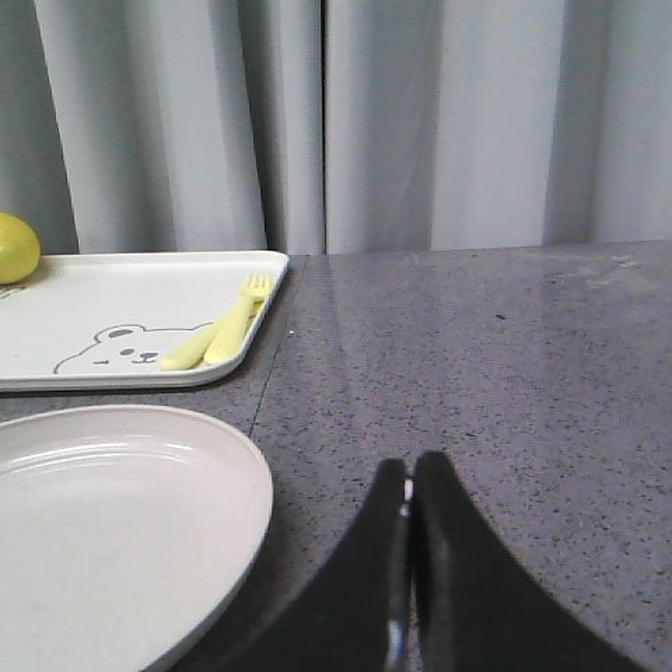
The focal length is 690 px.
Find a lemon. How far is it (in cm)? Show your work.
Pixel: (0, 247)
Edges: (3, 212), (3, 284)
Size in pixels = 284 - 212 = 72 px
Real size ~ 6.5 cm
Distance = focal length * real size / size in pixels = 690 * 6.5 / 72 = 62.3 cm
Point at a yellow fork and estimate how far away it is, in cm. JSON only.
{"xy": [234, 331], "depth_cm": 49.7}
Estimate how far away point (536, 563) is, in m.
0.291
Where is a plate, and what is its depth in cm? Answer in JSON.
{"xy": [90, 527], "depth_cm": 32.0}
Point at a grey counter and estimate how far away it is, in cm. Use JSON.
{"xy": [594, 406], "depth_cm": 41.2}
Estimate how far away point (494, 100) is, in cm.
67.8
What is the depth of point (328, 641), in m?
0.065
